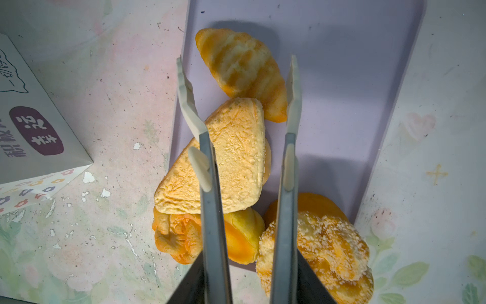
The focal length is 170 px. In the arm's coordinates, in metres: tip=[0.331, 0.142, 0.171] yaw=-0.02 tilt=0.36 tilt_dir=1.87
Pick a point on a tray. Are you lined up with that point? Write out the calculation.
Tray: at (350, 40)
Going straight down, the gripper lands at: (254, 200)
Error right in the picture ≈ 0.113 m
Error up in the picture ≈ 0.171 m
Picture right, in the arm's axes = (cos(yaw), sin(yaw)) = (cos(-0.02), sin(-0.02)) = (1.000, -0.020)
Picture up, in the arm's axes = (-sin(yaw), cos(yaw)) = (0.020, 1.000)
Move = error right * picture right + error up * picture up = 0.113 * (1.000, -0.020) + 0.171 * (0.020, 1.000) = (0.116, 0.169) m
Goal = tip + move = (0.331, 0.142) + (0.116, 0.169) = (0.447, 0.311) m
Length of the move = sqrt(0.116^2 + 0.169^2) = 0.205 m
Lined up (within 0.02 m)? 0.205 >= 0.02, so no
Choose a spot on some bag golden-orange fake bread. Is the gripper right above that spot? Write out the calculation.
Bag golden-orange fake bread: at (238, 59)
Going straight down, the gripper lands at: (254, 200)
Error right in the picture ≈ -0.019 m
Error up in the picture ≈ 0.138 m
Picture right, in the arm's axes = (cos(yaw), sin(yaw)) = (cos(-0.02), sin(-0.02)) = (1.000, -0.020)
Picture up, in the arm's axes = (-sin(yaw), cos(yaw)) = (0.020, 1.000)
Move = error right * picture right + error up * picture up = -0.019 * (1.000, -0.020) + 0.138 * (0.020, 1.000) = (-0.016, 0.138) m
Goal = tip + move = (0.331, 0.142) + (-0.016, 0.138) = (0.315, 0.280) m
Length of the move = sqrt((-0.016)^2 + 0.138^2) = 0.139 m
Lined up (within 0.02 m)? 0.139 >= 0.02, so no
